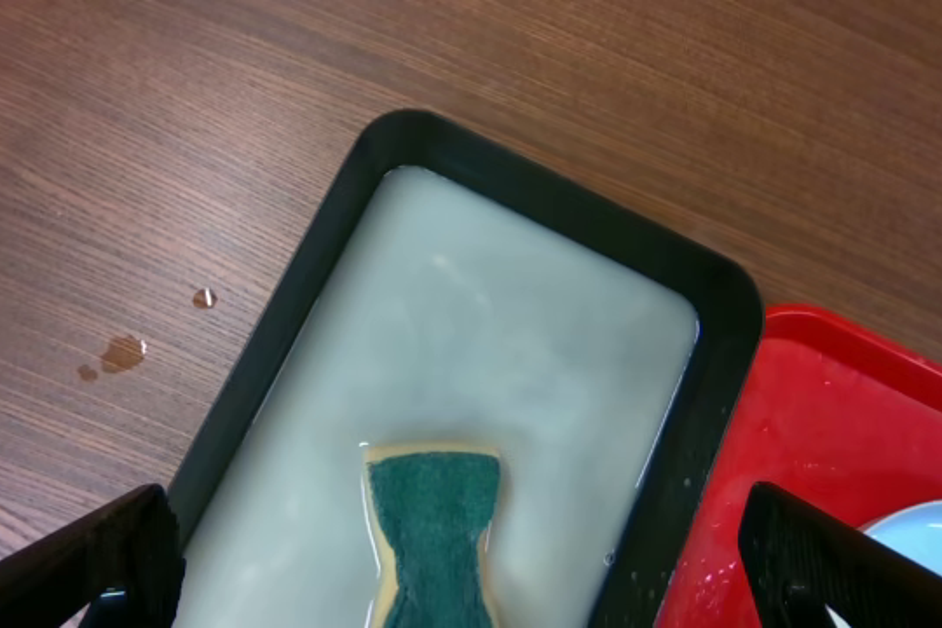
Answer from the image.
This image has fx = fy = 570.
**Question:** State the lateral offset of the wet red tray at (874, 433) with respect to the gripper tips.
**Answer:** Right by 8.0 inches

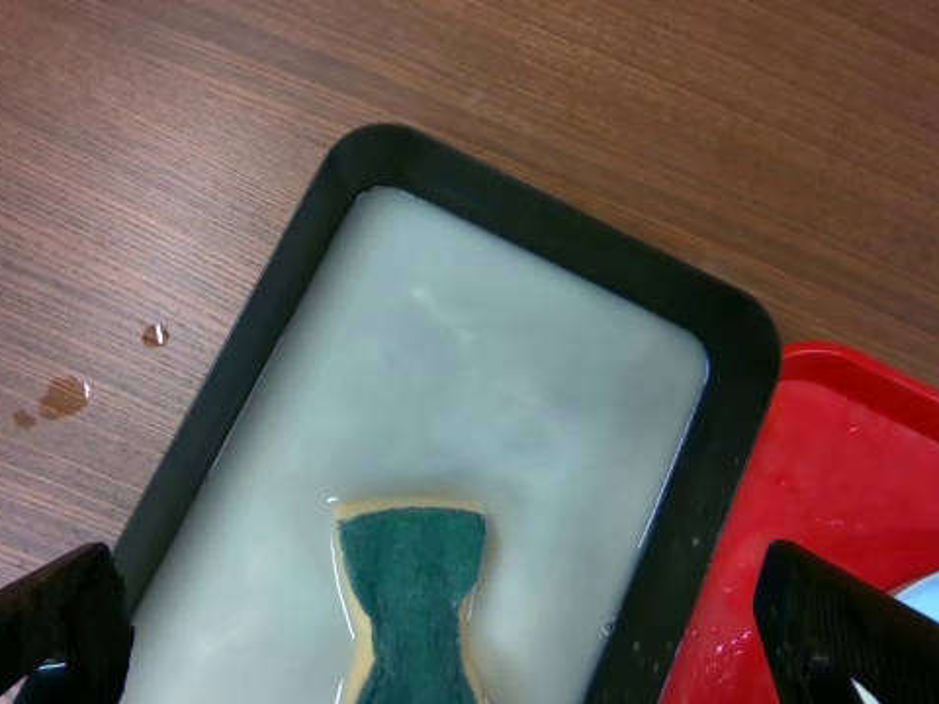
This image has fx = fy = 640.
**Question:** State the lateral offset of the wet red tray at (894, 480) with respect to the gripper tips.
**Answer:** Right by 7.8 inches

